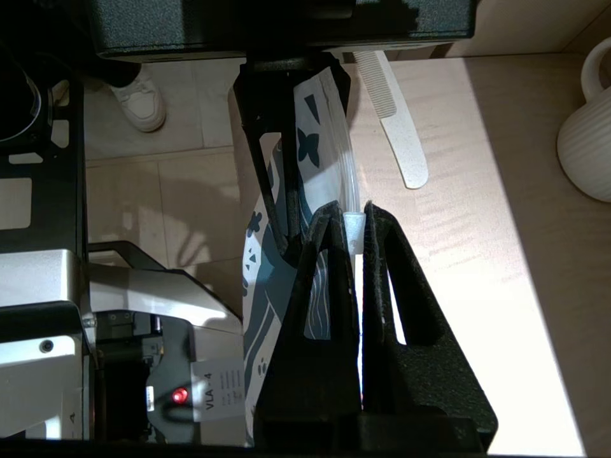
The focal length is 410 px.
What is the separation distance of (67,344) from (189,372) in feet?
1.273

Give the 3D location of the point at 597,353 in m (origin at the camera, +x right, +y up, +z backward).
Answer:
(0.229, -0.098, -0.311)

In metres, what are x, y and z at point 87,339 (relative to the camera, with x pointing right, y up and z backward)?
(-0.225, -0.114, -0.429)

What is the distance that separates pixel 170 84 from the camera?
1203 millimetres

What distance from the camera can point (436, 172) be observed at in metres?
0.336

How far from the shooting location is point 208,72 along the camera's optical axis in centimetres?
122.5

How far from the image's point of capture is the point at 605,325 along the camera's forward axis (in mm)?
318

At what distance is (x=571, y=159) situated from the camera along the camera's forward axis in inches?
13.34

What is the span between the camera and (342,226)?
114mm

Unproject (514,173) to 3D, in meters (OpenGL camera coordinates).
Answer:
(0.181, 0.048, -0.345)

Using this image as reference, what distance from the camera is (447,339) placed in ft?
0.276

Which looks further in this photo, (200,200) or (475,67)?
(200,200)

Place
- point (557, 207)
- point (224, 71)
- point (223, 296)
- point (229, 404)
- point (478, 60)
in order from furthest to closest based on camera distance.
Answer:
point (224, 71)
point (223, 296)
point (229, 404)
point (478, 60)
point (557, 207)

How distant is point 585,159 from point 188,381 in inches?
27.34

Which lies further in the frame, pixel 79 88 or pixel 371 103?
pixel 79 88

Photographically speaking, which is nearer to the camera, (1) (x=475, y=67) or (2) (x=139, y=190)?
(1) (x=475, y=67)

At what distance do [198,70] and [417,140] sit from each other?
1052 millimetres

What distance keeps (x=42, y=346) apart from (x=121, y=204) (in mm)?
755

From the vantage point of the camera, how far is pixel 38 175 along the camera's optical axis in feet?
1.428

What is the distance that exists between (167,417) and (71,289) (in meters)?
0.423

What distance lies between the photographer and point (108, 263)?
0.817 metres

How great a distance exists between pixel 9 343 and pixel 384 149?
1.269 ft

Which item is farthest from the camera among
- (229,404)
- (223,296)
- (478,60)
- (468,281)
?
(223,296)
